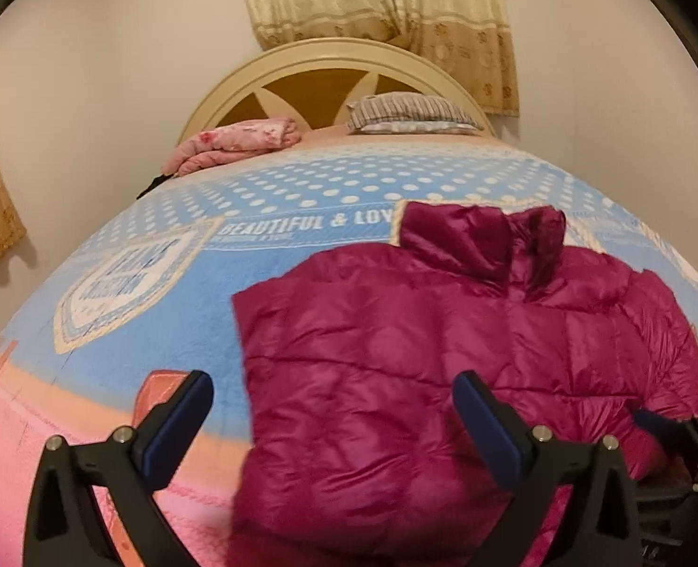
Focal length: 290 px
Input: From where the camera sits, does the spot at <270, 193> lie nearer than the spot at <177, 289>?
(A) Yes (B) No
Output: B
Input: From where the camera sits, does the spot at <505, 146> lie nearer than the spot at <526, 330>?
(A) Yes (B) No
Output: B
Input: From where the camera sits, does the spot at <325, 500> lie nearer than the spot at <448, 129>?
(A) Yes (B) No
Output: A
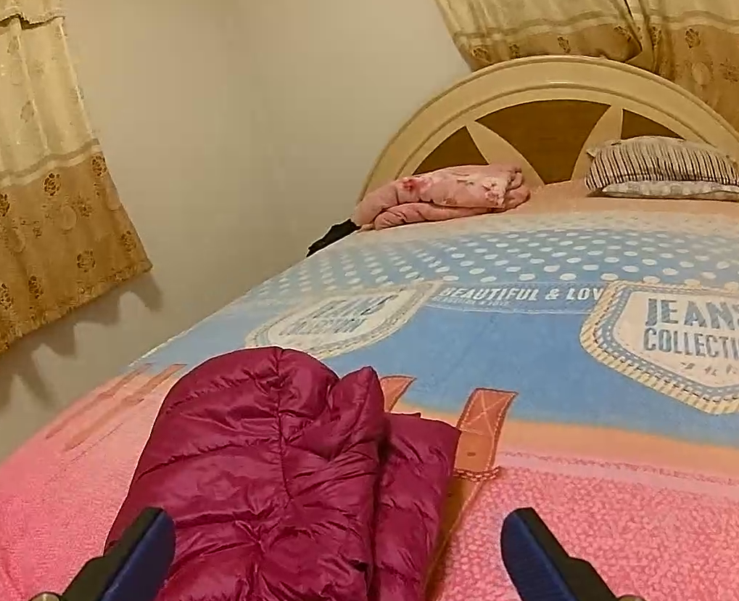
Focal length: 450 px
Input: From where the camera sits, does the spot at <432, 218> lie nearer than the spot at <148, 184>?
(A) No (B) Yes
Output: B
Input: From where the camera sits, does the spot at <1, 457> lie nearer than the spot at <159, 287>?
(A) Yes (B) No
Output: A
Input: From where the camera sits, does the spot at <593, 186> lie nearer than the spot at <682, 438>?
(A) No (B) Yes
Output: A
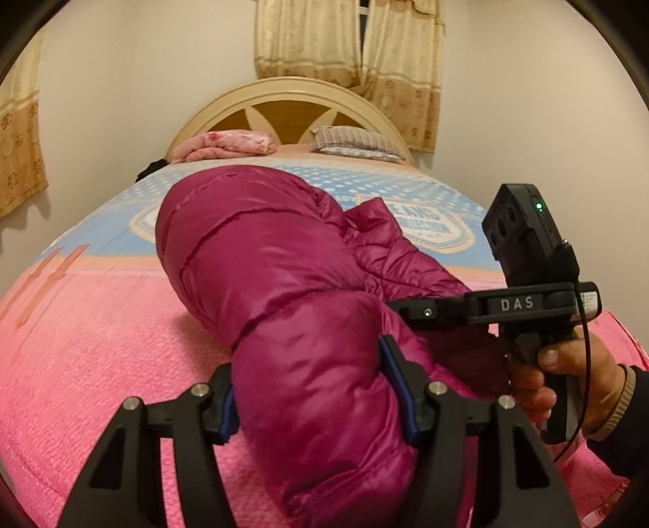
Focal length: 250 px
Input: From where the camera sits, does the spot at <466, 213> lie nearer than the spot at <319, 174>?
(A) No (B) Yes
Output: B
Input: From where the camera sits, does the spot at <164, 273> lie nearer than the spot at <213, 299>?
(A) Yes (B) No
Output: B
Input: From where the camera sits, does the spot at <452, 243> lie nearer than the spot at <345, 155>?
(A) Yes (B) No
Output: A
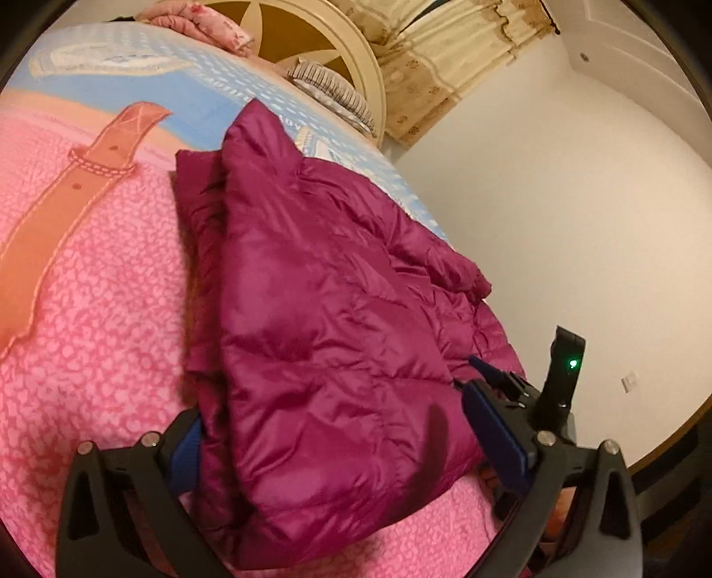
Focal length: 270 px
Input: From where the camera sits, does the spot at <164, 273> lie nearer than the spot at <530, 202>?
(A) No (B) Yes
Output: B
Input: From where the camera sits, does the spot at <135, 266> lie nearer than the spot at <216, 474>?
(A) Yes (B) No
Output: B
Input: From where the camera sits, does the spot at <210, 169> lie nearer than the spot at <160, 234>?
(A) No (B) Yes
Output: A
